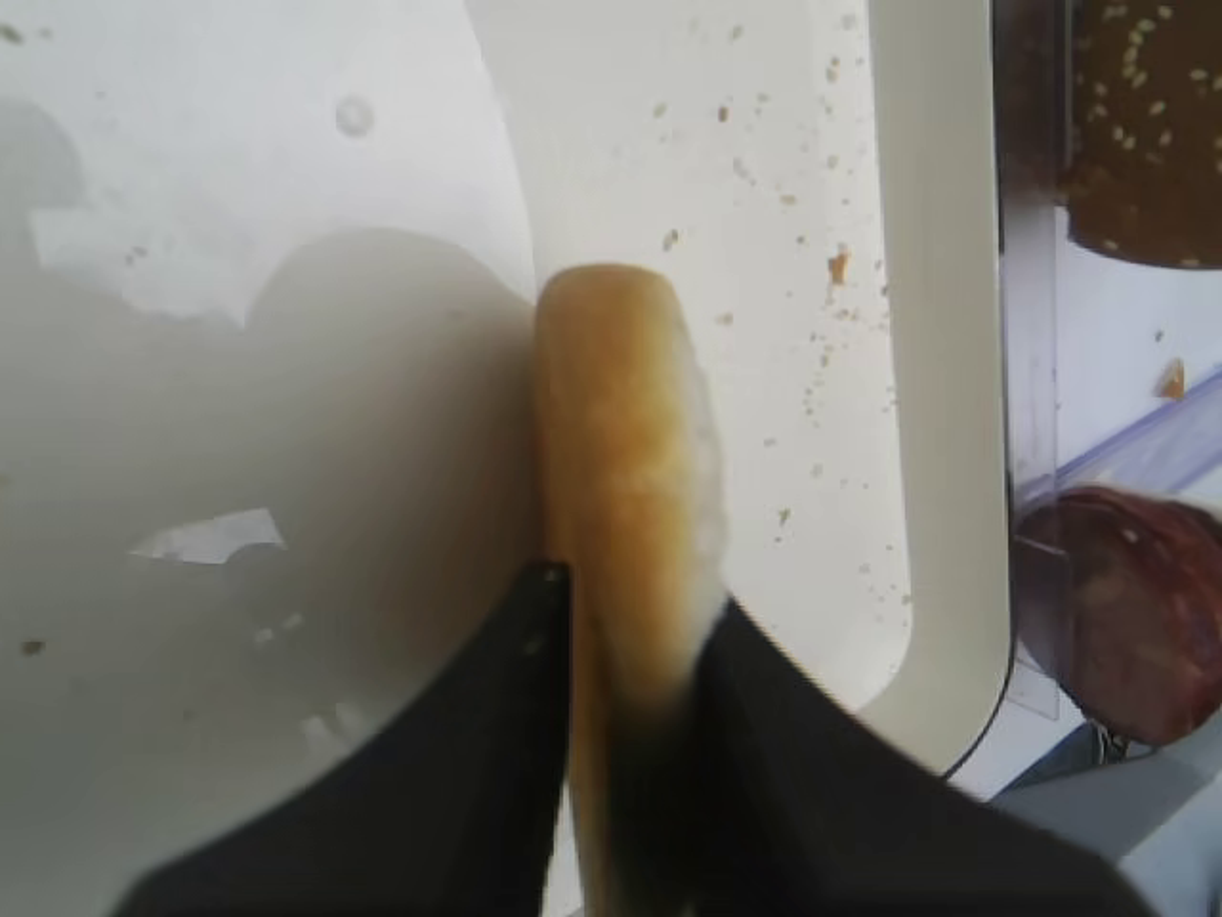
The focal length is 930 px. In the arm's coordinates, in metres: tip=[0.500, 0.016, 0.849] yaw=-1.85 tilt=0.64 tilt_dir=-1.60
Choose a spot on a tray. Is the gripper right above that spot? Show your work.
Tray: pixel (936, 383)
Spot straight below the gripper: (429, 516)
Offset right in the picture ~ 0.122 m
Offset up in the picture ~ 0.012 m
Picture right, in the arm's axes = (cos(yaw), sin(yaw)) = (cos(-1.85), sin(-1.85)) = (-0.276, -0.961)
Picture up, in the arm's axes = (-sin(yaw), cos(yaw)) = (0.961, -0.276)
Move = offset right * picture right + offset up * picture up = 0.122 * (-0.276, -0.961) + 0.012 * (0.961, -0.276) = (-0.022, -0.121) m
New position = tip + move = (0.500, 0.016) + (-0.022, -0.121) = (0.478, -0.105) m
Distance to move = sqrt((-0.022)**2 + (-0.121)**2) = 0.123 m
Lined up (within 0.02 m)? 0.123 >= 0.02, so no
